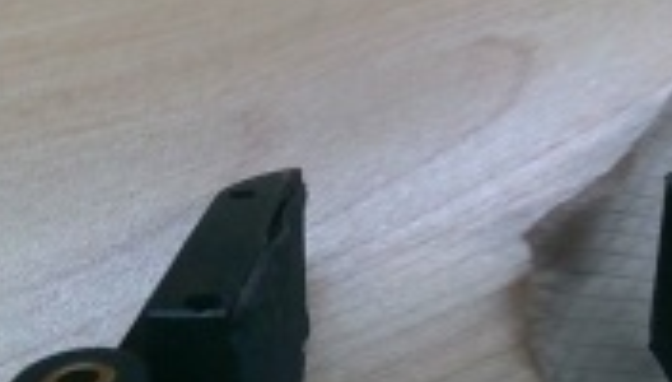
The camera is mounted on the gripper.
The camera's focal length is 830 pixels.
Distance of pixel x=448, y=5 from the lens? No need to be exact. 13 centimeters
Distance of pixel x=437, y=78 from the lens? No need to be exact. 13 centimeters
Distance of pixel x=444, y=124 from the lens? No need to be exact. 12 centimeters
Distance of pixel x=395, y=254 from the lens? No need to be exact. 12 centimeters
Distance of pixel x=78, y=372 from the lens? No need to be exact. 7 centimeters
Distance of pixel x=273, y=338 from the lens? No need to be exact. 8 centimeters
